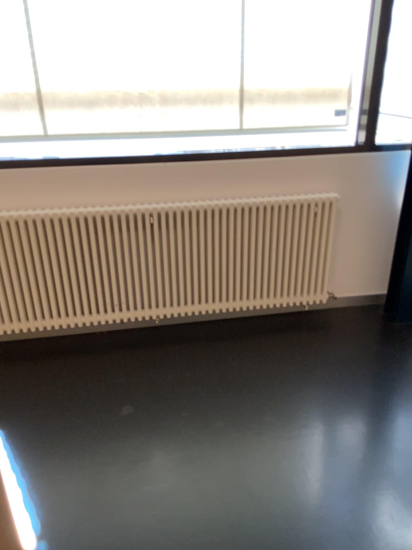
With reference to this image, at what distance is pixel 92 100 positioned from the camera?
101 inches

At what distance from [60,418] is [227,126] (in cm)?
192

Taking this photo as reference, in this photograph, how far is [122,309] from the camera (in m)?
2.88

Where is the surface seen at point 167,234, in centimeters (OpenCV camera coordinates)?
(-23, -21, 276)

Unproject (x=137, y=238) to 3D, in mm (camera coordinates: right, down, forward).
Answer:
(-413, -186, 2734)

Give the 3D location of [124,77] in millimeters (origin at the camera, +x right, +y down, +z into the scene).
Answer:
(-456, -1083, 2541)

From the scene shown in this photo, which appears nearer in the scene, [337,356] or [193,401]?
[193,401]

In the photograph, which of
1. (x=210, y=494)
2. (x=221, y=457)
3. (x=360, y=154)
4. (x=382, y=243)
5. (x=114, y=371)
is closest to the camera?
(x=210, y=494)

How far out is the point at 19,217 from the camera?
247 cm

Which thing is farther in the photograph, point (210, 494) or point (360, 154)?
point (360, 154)

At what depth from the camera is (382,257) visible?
315cm

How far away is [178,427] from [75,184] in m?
1.46

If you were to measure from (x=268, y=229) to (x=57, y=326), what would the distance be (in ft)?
4.75

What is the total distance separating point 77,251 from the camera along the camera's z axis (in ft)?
8.71

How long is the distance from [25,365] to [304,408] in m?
1.62

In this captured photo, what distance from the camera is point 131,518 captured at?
67.7 inches

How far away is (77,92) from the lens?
8.24ft

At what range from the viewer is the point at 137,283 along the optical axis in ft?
9.28

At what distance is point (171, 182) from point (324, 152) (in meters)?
0.95

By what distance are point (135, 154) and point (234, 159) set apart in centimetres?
58

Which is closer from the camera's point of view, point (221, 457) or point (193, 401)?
point (221, 457)

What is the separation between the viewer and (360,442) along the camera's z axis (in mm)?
2039

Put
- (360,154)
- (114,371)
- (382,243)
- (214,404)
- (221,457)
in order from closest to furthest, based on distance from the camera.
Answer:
(221,457), (214,404), (114,371), (360,154), (382,243)
